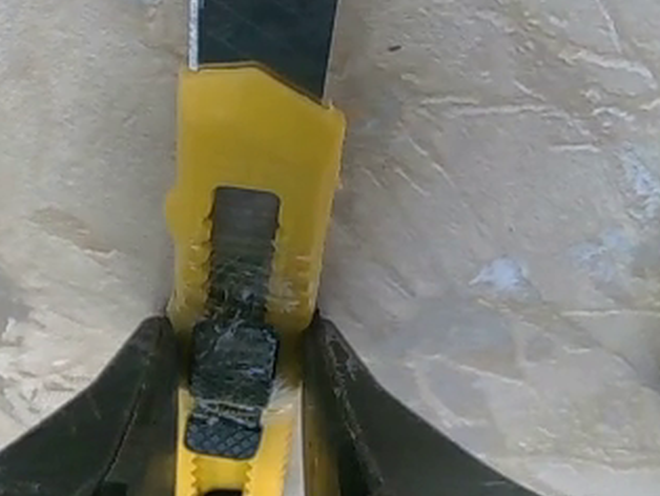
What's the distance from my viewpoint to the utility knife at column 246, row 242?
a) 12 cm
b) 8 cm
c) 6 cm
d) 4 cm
a) 12 cm
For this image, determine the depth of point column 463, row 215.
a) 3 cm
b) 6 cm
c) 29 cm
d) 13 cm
d) 13 cm
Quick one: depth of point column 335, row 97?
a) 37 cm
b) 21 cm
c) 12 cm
c) 12 cm
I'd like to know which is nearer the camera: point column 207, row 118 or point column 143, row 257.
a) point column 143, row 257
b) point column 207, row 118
b) point column 207, row 118
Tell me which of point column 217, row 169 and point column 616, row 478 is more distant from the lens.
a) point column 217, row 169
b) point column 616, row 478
b) point column 616, row 478
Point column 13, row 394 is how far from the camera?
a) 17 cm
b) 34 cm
a) 17 cm
